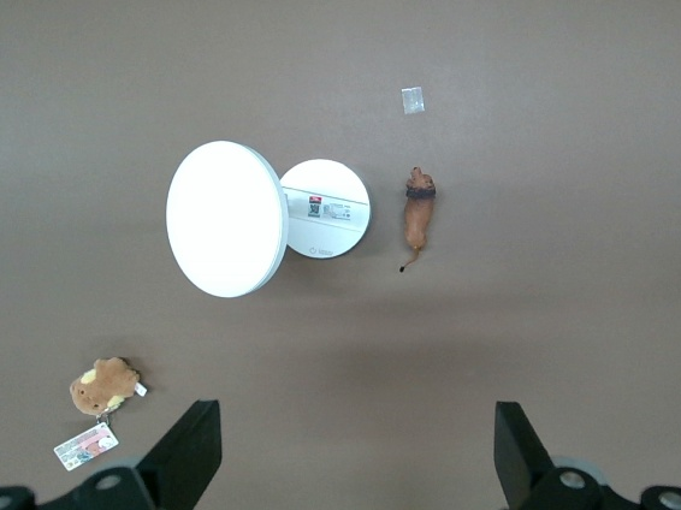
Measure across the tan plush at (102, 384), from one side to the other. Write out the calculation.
Real size ≈ 5.7 cm
Edge pixels: (89, 370), (120, 403)
Size in the image = sqrt((120 - 89)^2 + (403 - 370)^2) = 45 px
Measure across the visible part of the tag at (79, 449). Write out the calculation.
Real size ≈ 8.0 cm
Edge pixels: (60, 460), (112, 432)
Size in the image = sqrt((112 - 60)^2 + (460 - 432)^2) = 59 px
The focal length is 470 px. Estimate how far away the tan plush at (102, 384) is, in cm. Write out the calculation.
Depth = focal length * real size / size in the image = 470 * 5.7 / 45 = 59.5 cm
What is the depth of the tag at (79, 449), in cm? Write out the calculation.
Depth = focal length * real size / size in the image = 470 * 8.0 / 59 = 63.7 cm
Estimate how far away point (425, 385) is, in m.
0.60
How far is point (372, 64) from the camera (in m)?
0.56
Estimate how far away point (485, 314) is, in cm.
58.4
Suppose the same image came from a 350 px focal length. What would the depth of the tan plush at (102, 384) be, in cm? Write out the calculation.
Depth = focal length * real size / size in the image = 350 * 5.7 / 45 = 44.3 cm
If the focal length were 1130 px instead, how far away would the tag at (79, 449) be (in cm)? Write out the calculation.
Depth = focal length * real size / size in the image = 1130 * 8.0 / 59 = 153.2 cm
